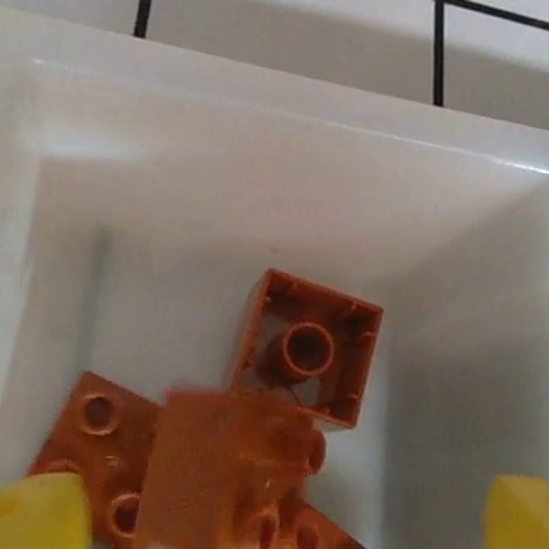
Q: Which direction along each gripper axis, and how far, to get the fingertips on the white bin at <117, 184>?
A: Left: 3.7 centimetres, then up: 2.0 centimetres, then forward: 7.5 centimetres
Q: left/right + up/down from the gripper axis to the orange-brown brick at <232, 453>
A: Left: 1.0 centimetres, then down: 3.0 centimetres
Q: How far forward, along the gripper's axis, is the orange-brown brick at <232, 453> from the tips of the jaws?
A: 4.4 centimetres
